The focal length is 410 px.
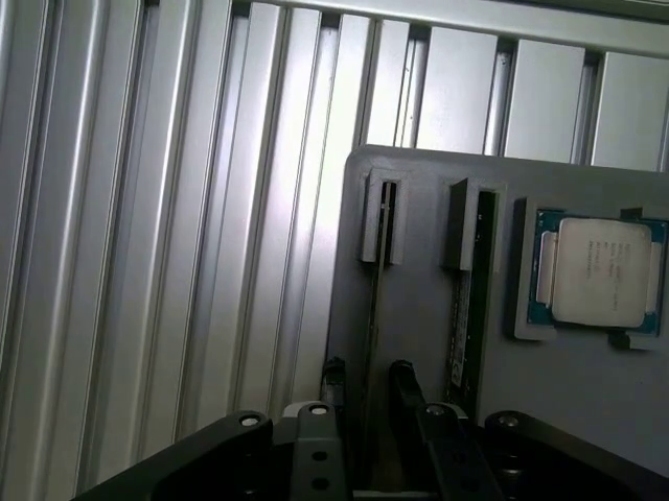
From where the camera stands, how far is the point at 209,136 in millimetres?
181

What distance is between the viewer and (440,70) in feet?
0.593

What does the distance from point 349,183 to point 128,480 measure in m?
0.132

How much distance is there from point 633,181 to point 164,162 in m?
0.204

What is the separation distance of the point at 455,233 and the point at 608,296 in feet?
0.216

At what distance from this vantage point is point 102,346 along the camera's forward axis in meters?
0.181

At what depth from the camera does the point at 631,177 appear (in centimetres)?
17.5

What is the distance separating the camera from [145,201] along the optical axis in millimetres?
180

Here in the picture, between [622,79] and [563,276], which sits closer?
[563,276]

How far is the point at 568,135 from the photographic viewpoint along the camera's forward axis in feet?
0.592

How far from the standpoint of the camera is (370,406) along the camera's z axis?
17.0 centimetres

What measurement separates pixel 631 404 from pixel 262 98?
20.7 centimetres

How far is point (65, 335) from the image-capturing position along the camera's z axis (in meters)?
0.180

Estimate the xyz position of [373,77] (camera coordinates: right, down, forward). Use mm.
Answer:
(18, -79, 182)

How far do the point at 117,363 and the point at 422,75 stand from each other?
186 mm

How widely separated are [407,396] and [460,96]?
13.0 cm

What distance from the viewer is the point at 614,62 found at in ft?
0.596

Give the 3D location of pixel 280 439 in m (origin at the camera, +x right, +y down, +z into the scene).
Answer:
(-0.013, 0.045, 0.100)

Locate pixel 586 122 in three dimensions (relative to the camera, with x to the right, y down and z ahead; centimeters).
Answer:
(11.4, -6.0, 18.4)
